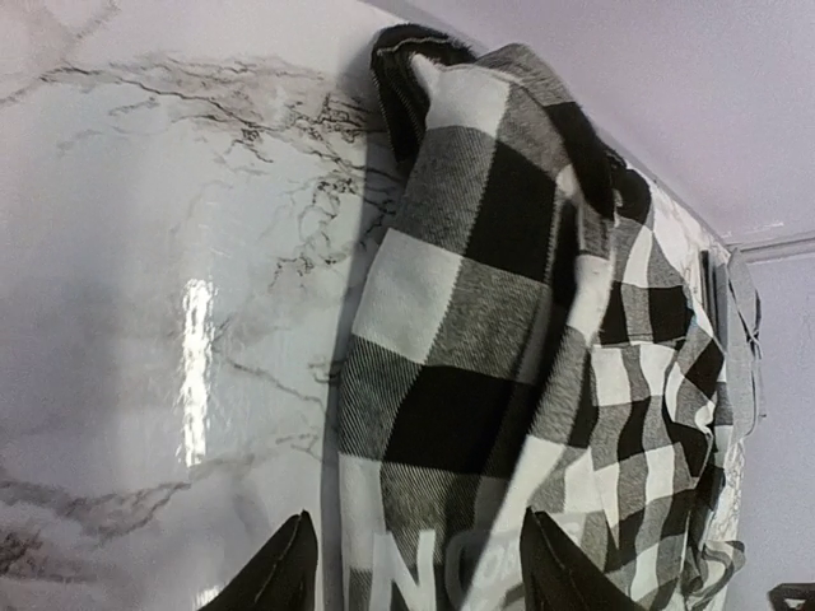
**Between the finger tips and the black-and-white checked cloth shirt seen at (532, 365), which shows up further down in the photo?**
the finger tips

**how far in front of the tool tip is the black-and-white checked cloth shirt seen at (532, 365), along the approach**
0.059 meters

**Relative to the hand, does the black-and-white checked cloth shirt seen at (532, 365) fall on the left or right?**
right

